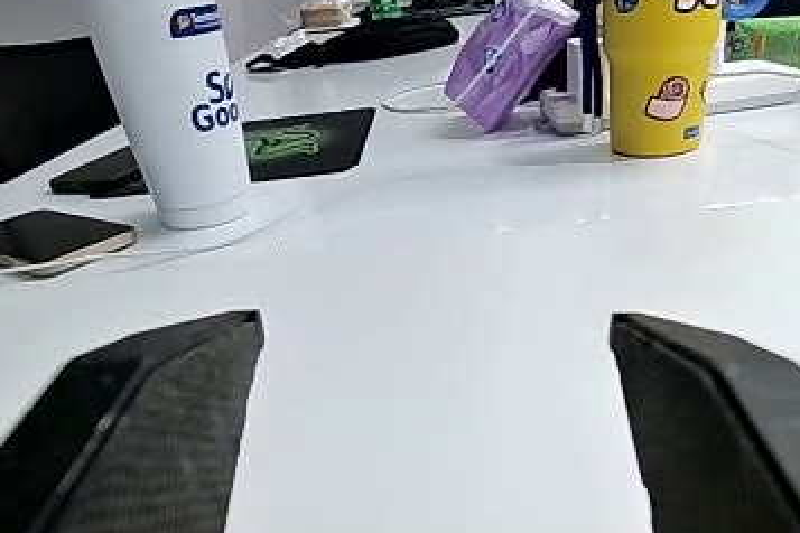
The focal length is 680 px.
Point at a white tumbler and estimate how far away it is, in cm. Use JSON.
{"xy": [151, 14], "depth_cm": 41.7}
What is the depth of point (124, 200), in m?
0.570
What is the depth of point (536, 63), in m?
0.592
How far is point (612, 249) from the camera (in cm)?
36.3
